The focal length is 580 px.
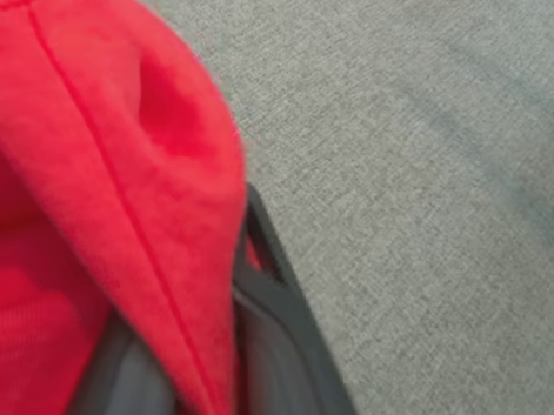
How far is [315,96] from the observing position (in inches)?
7.95

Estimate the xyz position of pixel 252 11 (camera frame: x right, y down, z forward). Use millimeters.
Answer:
(-9, -73, 214)

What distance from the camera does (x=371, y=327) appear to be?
0.539 feet

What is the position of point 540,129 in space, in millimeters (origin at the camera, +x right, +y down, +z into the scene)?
(104, -31, 245)

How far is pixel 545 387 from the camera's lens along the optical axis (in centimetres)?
18.4

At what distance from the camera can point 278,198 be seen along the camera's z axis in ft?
0.569

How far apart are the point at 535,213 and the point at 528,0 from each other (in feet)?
0.449

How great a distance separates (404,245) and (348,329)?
0.037 m

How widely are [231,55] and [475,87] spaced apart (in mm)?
105

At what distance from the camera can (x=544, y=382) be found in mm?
184

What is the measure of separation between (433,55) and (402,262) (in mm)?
102

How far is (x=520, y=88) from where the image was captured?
25.5 centimetres

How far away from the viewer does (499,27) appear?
273 millimetres

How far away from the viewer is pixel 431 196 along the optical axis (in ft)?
0.653

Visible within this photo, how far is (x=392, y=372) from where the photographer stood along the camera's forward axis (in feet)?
0.527

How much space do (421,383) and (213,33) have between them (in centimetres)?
12.8

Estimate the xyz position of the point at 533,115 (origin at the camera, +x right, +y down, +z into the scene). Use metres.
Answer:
(0.103, -0.037, 0.248)
